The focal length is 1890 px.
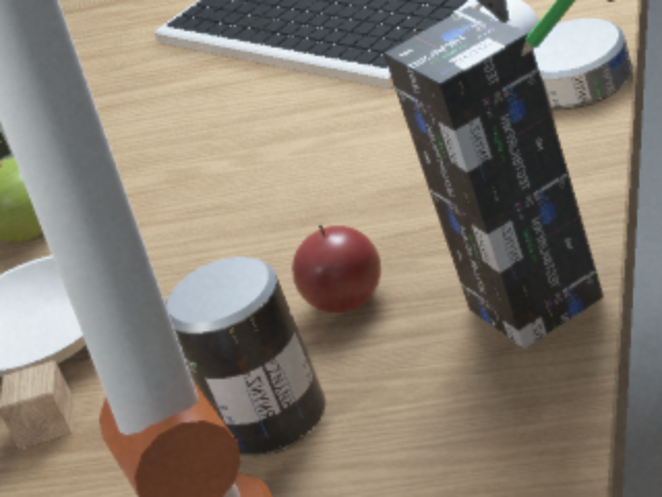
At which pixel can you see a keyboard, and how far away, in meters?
(309,21), 1.670 meters

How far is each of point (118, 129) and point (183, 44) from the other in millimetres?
130

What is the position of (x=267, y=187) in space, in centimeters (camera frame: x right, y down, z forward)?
(-4.9, -4.8, 149.1)

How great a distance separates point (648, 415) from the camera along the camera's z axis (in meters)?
2.097

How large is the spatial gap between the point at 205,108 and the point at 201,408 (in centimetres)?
59.6

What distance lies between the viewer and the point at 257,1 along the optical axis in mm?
1737

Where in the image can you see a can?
(582,63)

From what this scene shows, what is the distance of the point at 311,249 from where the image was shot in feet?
4.240

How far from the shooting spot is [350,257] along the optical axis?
1.284 m

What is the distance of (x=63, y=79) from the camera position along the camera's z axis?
0.957 m

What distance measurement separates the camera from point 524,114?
3.779 feet

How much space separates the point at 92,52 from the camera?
1.795 metres

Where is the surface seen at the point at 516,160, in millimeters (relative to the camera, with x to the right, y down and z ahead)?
(114, -54, 1161)

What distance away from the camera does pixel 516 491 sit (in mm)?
1112
